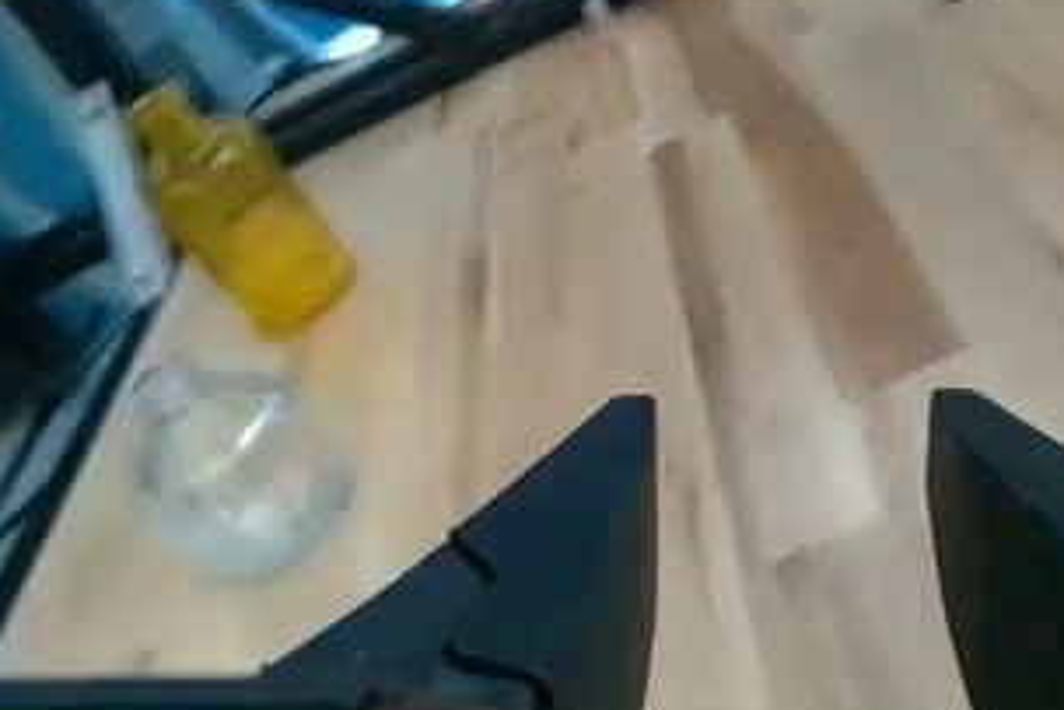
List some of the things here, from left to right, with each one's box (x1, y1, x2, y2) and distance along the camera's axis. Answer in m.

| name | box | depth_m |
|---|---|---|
| yellow glass bottle | [133, 84, 357, 336] | 0.544 |
| clear glass bottle | [133, 360, 354, 581] | 0.411 |

